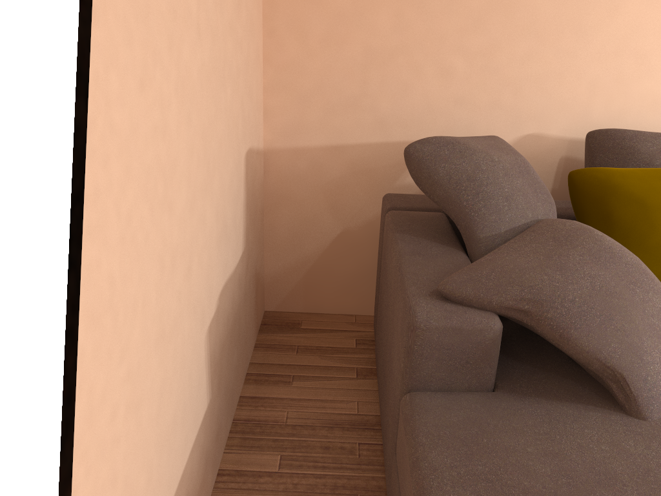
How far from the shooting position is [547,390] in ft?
5.11

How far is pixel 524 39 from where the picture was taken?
8.55ft

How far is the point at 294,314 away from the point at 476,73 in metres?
1.53

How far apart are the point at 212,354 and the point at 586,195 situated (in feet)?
5.05

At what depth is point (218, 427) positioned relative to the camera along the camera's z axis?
6.51 ft

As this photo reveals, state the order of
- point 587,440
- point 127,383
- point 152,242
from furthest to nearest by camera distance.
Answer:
1. point 587,440
2. point 152,242
3. point 127,383

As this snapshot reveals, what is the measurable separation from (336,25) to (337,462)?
6.12ft

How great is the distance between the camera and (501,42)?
261 cm

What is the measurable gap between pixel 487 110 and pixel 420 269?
4.08 feet

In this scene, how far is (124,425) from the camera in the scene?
1.08 meters

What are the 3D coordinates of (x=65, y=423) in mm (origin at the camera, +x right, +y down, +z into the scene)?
(-408, 270, 881)

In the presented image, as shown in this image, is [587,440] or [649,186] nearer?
[587,440]

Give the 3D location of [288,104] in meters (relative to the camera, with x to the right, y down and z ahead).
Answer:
(-0.20, -0.68, 2.74)

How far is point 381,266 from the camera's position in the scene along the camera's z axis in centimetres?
245

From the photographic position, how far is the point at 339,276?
3057 millimetres

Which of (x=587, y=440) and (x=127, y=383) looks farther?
(x=587, y=440)

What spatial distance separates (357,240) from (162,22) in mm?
1898

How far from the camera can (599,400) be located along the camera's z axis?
4.91 ft

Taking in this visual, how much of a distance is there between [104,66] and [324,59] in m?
1.86

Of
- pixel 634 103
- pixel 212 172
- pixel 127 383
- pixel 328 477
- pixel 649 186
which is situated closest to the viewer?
pixel 127 383

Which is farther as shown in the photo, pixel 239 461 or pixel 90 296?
pixel 239 461

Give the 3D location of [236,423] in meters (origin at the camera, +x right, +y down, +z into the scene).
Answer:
(-0.37, 0.69, 2.25)

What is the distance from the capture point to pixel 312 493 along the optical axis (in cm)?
193
